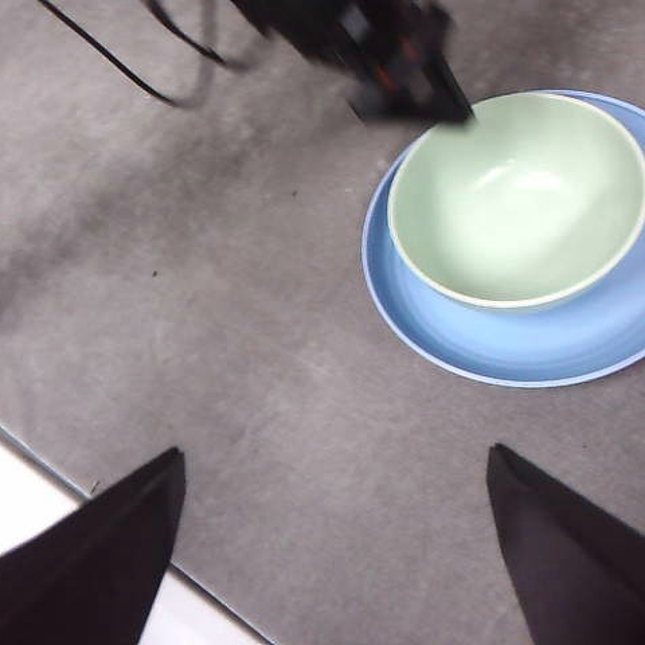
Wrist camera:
* **the green bowl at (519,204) from gripper fingertips:** 314 mm
* **lateral correction for the blue plate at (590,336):** right
* **forward TCP travel left to the blue plate:** 217 mm
